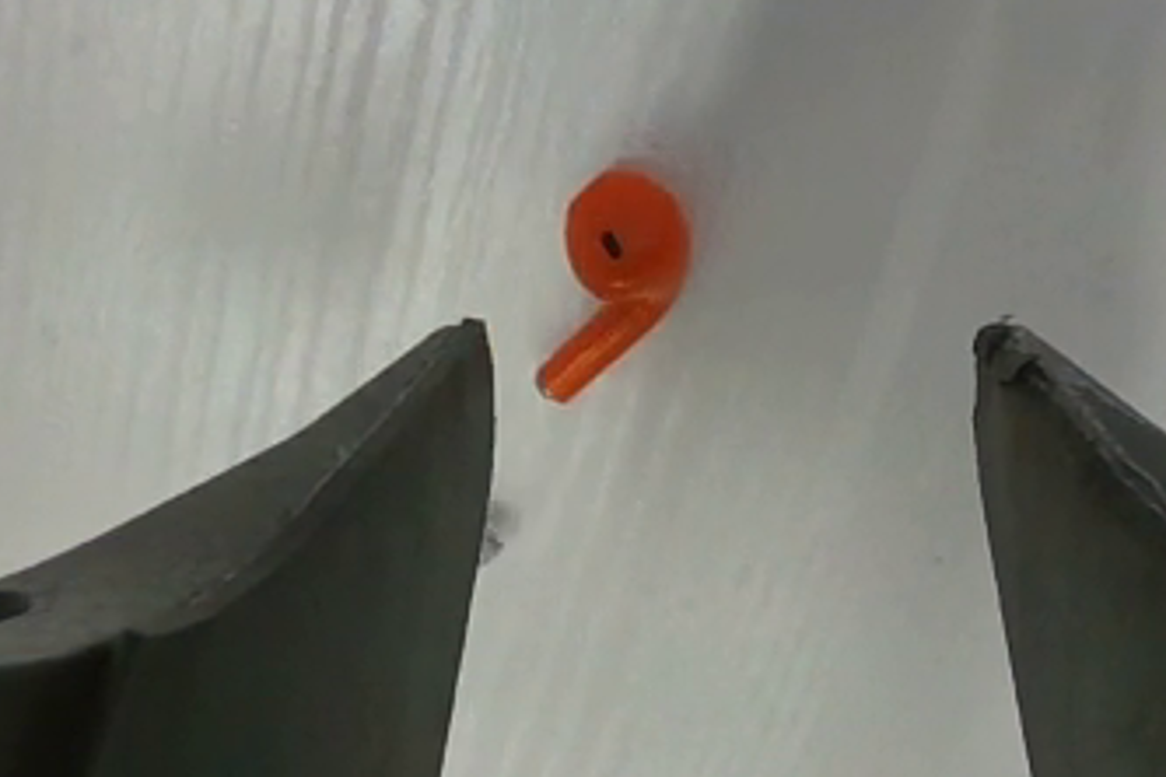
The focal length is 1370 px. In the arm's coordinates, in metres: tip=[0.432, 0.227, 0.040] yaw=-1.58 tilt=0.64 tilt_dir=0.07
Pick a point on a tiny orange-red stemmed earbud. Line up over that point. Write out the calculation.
Tiny orange-red stemmed earbud: pixel (618, 250)
Spot straight below the gripper: (746, 278)
Offset right in the picture ≈ -0.016 m
Offset up in the picture ≈ 0.004 m
Picture right, in the arm's axes = (cos(yaw), sin(yaw)) = (cos(-1.58), sin(-1.58)) = (-0.009, -1.000)
Picture up, in the arm's axes = (-sin(yaw), cos(yaw)) = (1.000, -0.009)
Move = offset right * picture right + offset up * picture up = -0.016 * (-0.009, -1.000) + 0.004 * (1.000, -0.009) = (0.004, 0.016) m
New position = tip + move = (0.432, 0.227) + (0.004, 0.016) = (0.436, 0.243) m
Length of the move = sqrt(0.004^2 + 0.016^2) = 0.016 m
Lined up before the move (within 0.02 m)? 0.016 < 0.02, so yes
